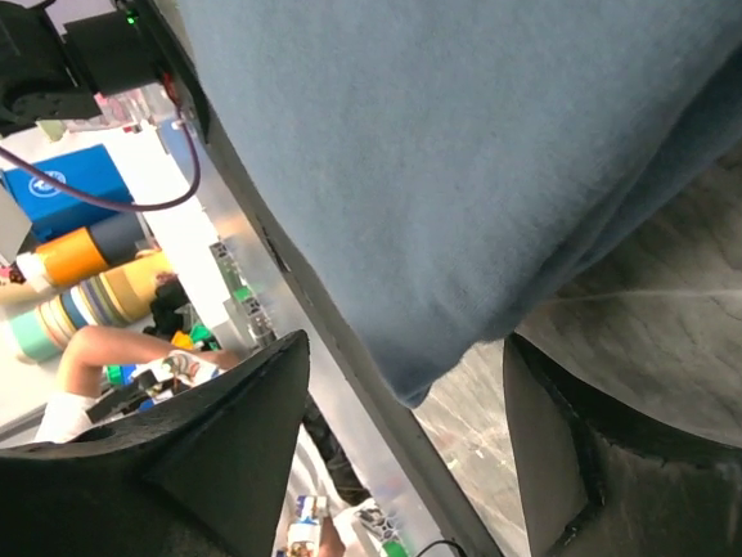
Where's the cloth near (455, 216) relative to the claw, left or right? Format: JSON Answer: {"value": "right"}
